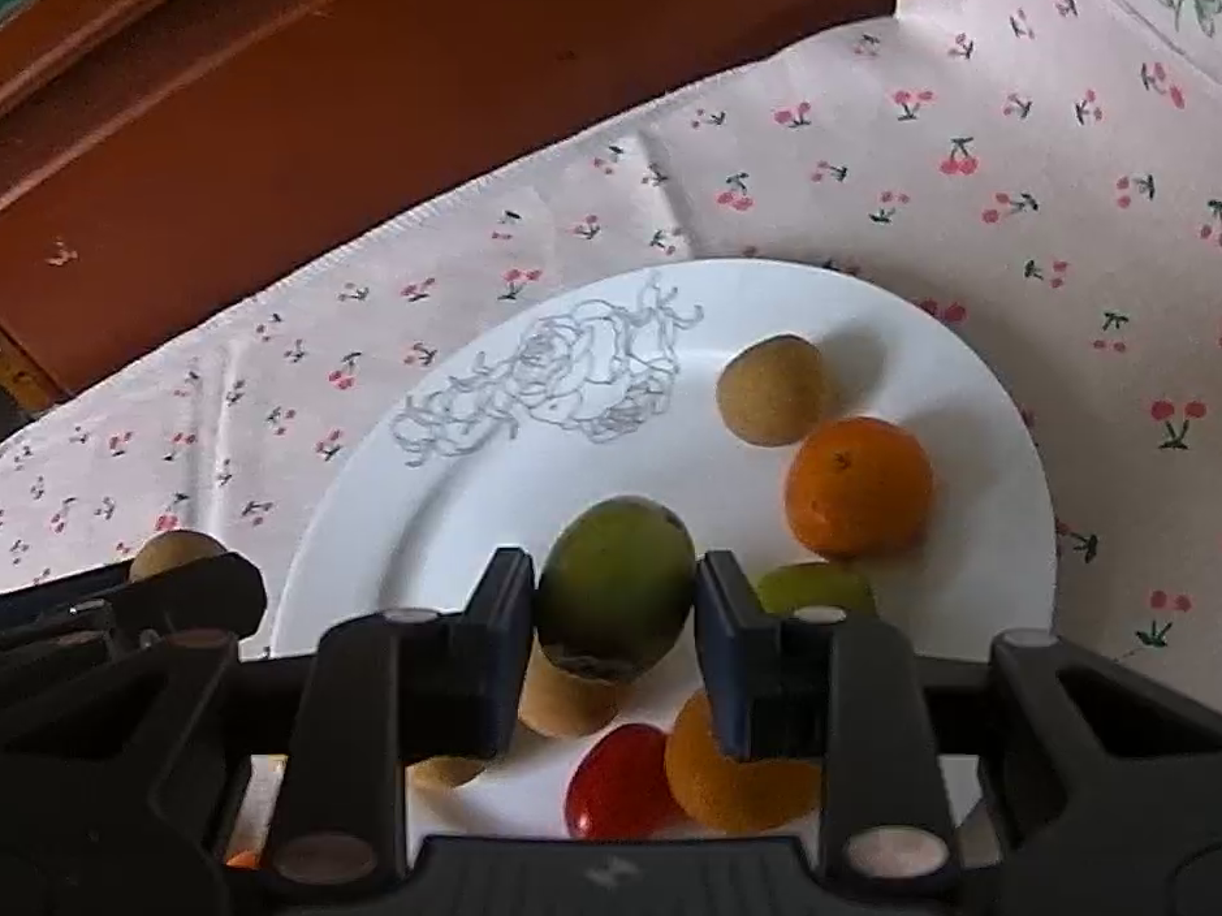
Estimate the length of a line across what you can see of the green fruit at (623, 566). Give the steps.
Actual span ~ 2.8 cm
Edges: (587, 677), (646, 500)
Span in the image = sqrt((646 - 587)**2 + (677 - 500)**2) = 187 px
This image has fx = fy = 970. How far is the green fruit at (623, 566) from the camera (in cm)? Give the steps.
Depth = focal length * actual span / span in the image = 970 * 2.8 / 187 = 14.5 cm
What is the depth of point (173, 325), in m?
0.402
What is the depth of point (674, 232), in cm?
32.2
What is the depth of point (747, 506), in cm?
23.9
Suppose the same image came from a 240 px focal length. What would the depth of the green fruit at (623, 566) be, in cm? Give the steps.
Depth = focal length * actual span / span in the image = 240 * 2.8 / 187 = 3.6 cm
